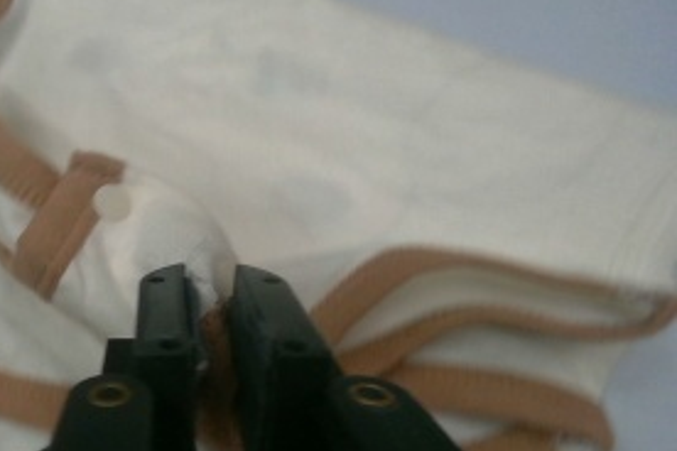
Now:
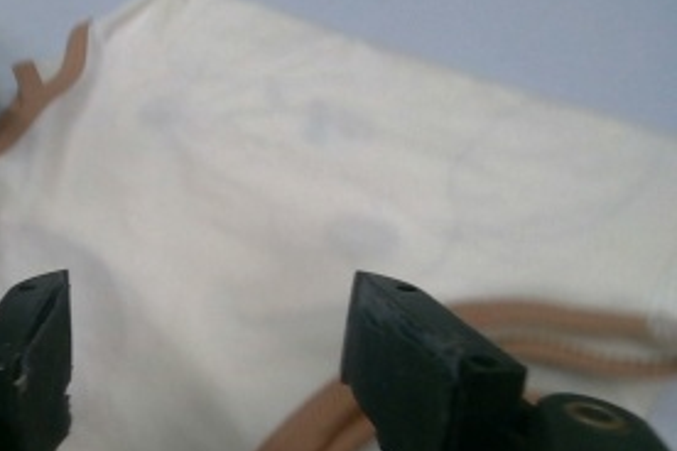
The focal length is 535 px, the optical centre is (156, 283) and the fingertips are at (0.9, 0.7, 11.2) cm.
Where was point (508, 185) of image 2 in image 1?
[466, 146]
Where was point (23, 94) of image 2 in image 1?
out of view
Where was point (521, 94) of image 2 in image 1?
[479, 52]
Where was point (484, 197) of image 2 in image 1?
[440, 158]
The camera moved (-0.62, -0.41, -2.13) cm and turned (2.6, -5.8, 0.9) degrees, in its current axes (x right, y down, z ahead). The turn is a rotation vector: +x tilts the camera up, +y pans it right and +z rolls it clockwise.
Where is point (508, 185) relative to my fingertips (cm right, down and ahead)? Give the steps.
Match in image 1: (466, 146)
Lens distortion: small
With the camera's turn undone = (466, 146) rotated by (-2.6, 5.8, -0.9) degrees = (537, 158)
Disparity in x = 537 − 508 = 29 px
Pixels from centre = 537 − 156 = 381 px
Depth = (focal length × move right − pixels from centre × move ahead) ÷ disparity = (535 × (-0.62) − 381 × (-2.13)) ÷ 29 = (-331.7 − (-811.53)) ÷ 29 = 479.83 ÷ 29 = 16.5 cm
Right of the camera ≈ 11.0 cm
Down from the camera ≈ -3.1 cm
From the fingertips = (right, down, depth) − fingertips = (11.0, -3.1, 16.5) − (0.9, 0.7, 11.2) = (10.1, -3.8, 5.3) cm
Is that point where the fingertips would close? no
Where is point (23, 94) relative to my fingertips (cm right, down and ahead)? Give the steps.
Match in image 1: out of view, so can't triangulate
Depth ≈ 27.8 cm
Right of the camera = (x − centre x) × depth ÷ focal length = (23 − 156) × 27.8 ÷ 535 = -6.9 cm
Down from the camera = (y − centre y) × depth ÷ focal length = (94 − 283) × 27.8 ÷ 535 = -9.8 cm
From the fingertips = (right, down, depth) − fingertips = (-6.9, -9.8, 27.8) − (0.9, 0.7, 11.2) = (-7.8, -10.5, 16.6) cm
Is that point where the fingertips would close? no
